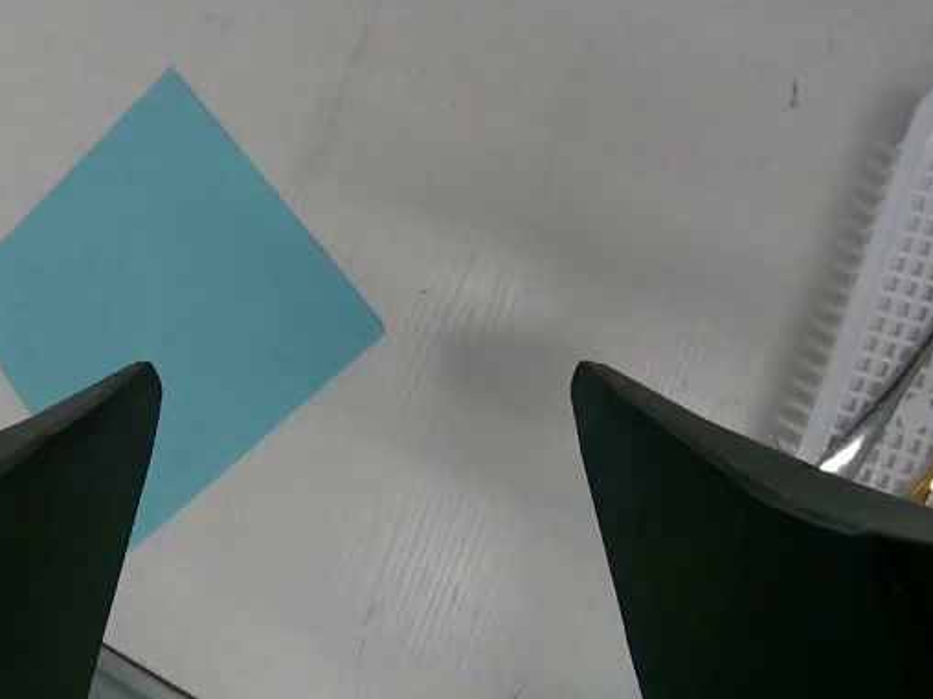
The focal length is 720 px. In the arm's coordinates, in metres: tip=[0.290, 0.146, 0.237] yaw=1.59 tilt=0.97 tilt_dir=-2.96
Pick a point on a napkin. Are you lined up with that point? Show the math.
Napkin: at (166, 288)
Spot straight below the gripper: (468, 363)
Gap right in the image ≈ -0.172 m
Gap up in the image ≈ 0.041 m
Image right, in the arm's axes = (cos(yaw), sin(yaw)) = (cos(1.59), sin(1.59)) = (-0.019, 1.000)
Image up, in the arm's axes = (-sin(yaw), cos(yaw)) = (-1.000, -0.019)
Move = gap right × image right + gap up × image up = -0.172 × (-0.019, 1.000) + 0.041 × (-1.000, -0.019) = (-0.038, -0.173) m
Goal = tip + move = (0.290, 0.146) + (-0.038, -0.173) = (0.252, -0.027) m
Distance to move = √((-0.038)² + (-0.173)²) = 0.177 m
Lined up (within 0.02 m)? 0.177 ≥ 0.02, so no
